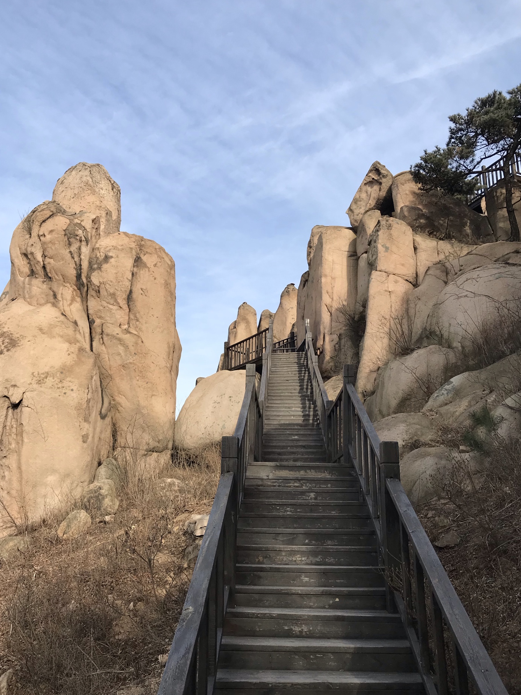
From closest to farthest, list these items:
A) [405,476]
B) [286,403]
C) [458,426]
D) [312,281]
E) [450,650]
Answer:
[450,650]
[405,476]
[458,426]
[286,403]
[312,281]

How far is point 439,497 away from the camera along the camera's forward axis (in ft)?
23.6

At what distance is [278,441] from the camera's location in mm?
10919

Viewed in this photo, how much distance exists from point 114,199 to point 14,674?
14.6 m

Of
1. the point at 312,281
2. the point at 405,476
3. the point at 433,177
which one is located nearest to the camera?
the point at 405,476

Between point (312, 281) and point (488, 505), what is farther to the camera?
point (312, 281)

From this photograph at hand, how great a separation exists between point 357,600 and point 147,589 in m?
4.01

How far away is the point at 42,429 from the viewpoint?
503 inches

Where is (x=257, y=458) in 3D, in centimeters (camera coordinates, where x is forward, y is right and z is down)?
(937, -4, 180)

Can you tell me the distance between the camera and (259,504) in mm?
6381

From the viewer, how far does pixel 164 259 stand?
17104 mm

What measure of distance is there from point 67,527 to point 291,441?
470cm

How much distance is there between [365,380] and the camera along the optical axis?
16.3 meters

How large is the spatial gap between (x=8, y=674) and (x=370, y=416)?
952cm

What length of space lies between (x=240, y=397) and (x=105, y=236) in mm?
6124

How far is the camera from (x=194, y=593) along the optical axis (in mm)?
3537

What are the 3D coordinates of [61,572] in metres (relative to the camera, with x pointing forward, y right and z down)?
(9.03, -3.11, 3.51)

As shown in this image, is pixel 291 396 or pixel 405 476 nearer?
pixel 405 476

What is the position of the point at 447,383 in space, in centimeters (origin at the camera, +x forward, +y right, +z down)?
(1144, 373, 72)

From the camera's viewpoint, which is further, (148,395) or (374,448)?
(148,395)

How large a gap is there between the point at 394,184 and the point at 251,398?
16.1 meters

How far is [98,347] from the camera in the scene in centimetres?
1548

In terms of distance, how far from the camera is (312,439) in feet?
36.4
